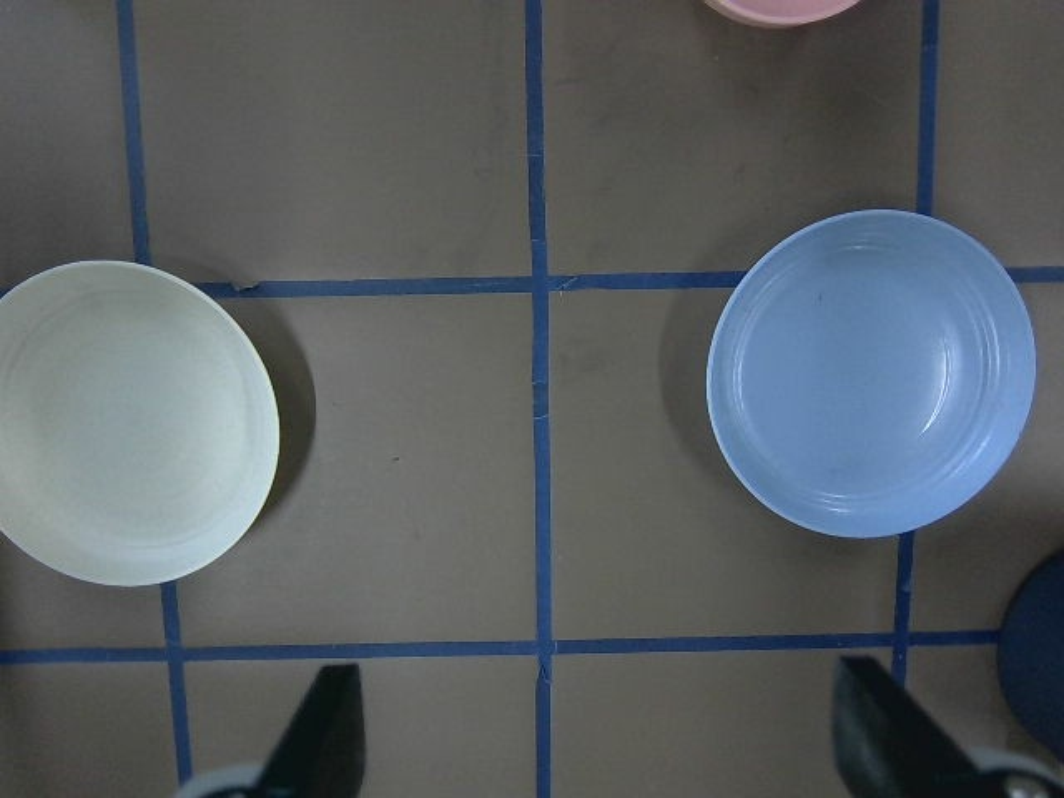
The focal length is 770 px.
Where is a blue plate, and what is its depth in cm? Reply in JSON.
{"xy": [870, 374], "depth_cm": 48.9}
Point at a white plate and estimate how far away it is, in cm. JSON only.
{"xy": [142, 436], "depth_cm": 49.2}
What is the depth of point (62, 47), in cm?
46.5
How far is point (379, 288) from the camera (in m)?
0.486
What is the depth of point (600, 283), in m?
0.486
